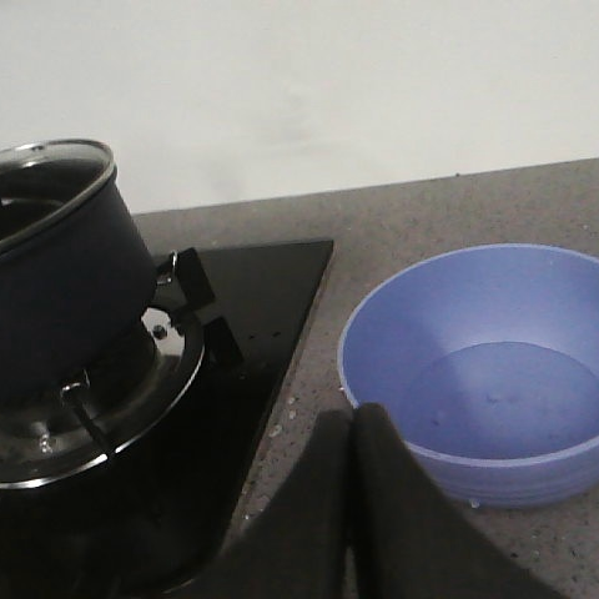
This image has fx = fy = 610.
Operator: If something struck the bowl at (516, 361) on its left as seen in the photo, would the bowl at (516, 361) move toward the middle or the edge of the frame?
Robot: the edge
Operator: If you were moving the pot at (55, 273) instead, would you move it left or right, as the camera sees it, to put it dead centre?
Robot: right
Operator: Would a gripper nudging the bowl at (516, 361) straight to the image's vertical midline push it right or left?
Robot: left
